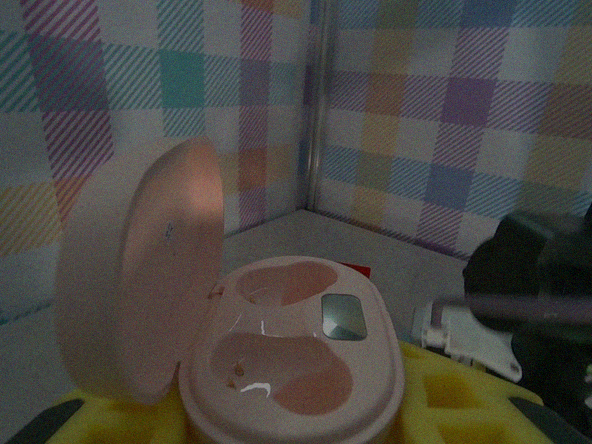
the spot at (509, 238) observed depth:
207 mm
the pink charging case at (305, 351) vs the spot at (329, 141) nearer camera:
the pink charging case at (305, 351)
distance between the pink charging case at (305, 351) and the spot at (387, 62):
843 mm
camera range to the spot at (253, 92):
738 mm
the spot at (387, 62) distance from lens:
790 mm
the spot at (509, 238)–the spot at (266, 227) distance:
632 mm
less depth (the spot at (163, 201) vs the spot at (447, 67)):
the spot at (163, 201)
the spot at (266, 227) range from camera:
813 mm
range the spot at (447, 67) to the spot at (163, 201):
796 mm
